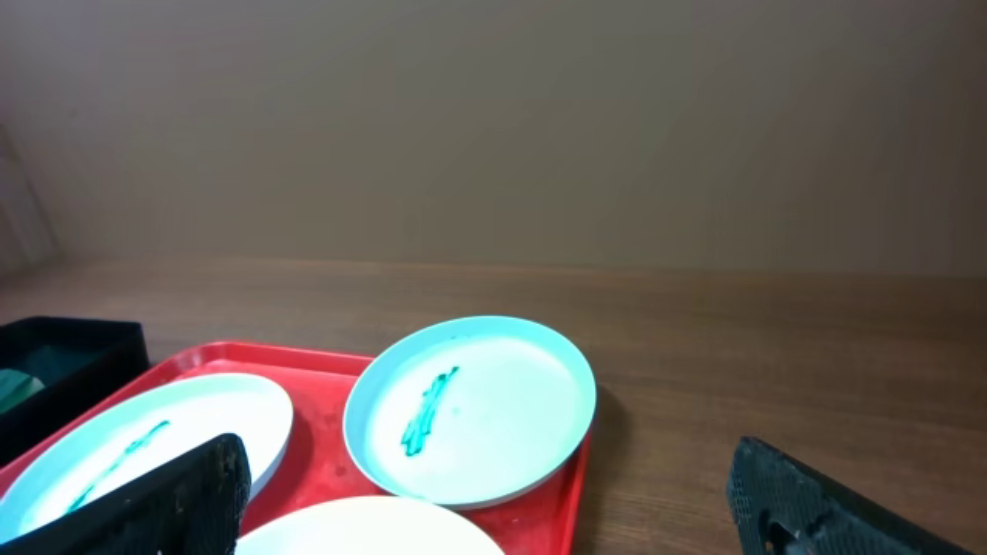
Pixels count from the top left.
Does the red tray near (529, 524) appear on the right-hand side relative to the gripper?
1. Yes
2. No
1
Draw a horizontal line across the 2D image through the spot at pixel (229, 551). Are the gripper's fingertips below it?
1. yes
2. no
2
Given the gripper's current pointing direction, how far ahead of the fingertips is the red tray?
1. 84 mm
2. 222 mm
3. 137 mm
3
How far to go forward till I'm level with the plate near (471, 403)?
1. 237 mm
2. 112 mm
1
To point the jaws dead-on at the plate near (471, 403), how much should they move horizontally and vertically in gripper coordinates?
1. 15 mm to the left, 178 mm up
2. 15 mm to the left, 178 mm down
2
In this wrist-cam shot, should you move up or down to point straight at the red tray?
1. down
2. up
1
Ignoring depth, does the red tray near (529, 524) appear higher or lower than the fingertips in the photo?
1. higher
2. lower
2
